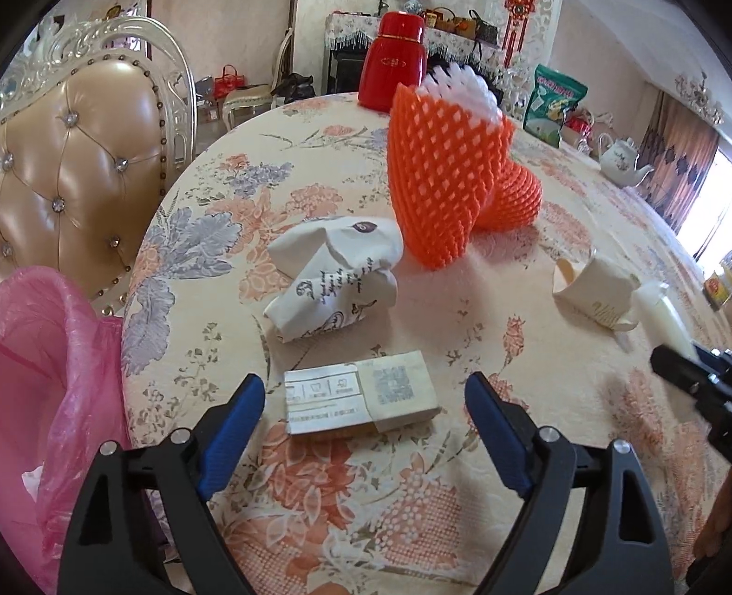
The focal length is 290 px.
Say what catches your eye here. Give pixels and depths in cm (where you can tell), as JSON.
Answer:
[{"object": "small flat carton", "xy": [360, 398], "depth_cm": 11.7}, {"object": "crumpled printed paper cup", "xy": [336, 282], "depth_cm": 13.0}, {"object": "padded tan chair", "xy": [74, 182]}, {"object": "pink bag-lined bin", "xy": [37, 368]}]

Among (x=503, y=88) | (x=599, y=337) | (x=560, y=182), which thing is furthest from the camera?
(x=503, y=88)

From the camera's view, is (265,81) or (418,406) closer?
(418,406)

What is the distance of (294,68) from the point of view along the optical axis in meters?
1.844

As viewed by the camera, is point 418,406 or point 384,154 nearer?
point 418,406

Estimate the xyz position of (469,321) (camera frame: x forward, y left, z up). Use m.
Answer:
(0.176, -0.067, -0.015)

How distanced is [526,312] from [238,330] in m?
0.194

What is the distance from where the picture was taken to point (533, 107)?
0.606 m

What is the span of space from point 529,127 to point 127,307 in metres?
0.981

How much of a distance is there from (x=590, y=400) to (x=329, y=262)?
0.630 ft

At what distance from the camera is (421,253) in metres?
0.194

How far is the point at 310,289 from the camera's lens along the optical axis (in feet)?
0.420

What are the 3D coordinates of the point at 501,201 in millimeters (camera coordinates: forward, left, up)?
(200, -107, 76)

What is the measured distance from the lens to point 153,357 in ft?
0.429

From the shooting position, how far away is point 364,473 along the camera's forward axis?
11.2 cm

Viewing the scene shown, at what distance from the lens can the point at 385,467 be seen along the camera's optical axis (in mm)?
114

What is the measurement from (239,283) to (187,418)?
3.62 inches

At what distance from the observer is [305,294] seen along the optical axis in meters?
0.128
